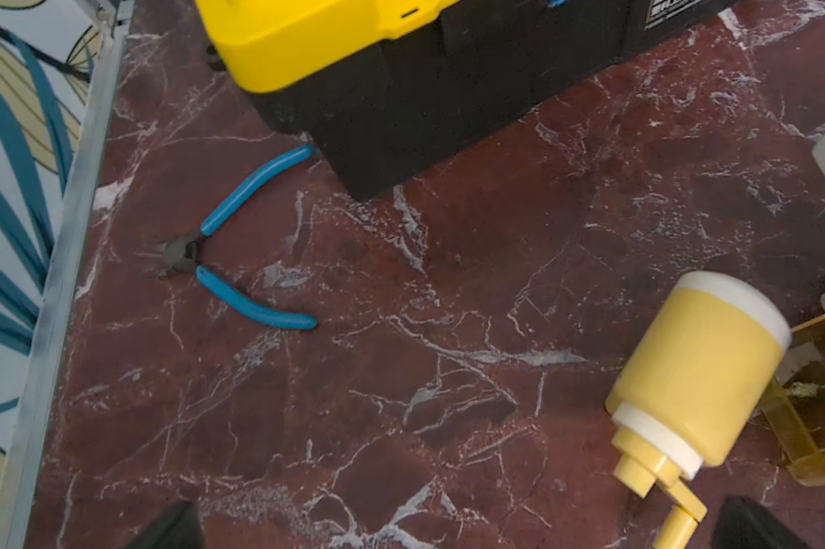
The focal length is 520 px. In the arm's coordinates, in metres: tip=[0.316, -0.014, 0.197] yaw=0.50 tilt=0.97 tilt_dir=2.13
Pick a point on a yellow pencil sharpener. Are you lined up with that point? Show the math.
Yellow pencil sharpener: pixel (696, 373)
Spot straight below the gripper: (492, 524)
Error right in the image ≈ 0.081 m
Error up in the image ≈ 0.047 m
Image right, in the arm's axes = (cos(yaw), sin(yaw)) = (cos(0.50), sin(0.50)) = (0.878, 0.479)
Image up, in the arm's axes = (-sin(yaw), cos(yaw)) = (-0.479, 0.878)
Move = error right × image right + error up × image up = 0.081 × (0.878, 0.479) + 0.047 × (-0.479, 0.878) = (0.049, 0.080) m
New position = tip + move = (0.316, -0.014) + (0.049, 0.080) = (0.365, 0.066) m
Length of the move = √(0.049² + 0.080²) = 0.094 m
Lined up (within 0.02 m)? 0.094 ≥ 0.02, so no
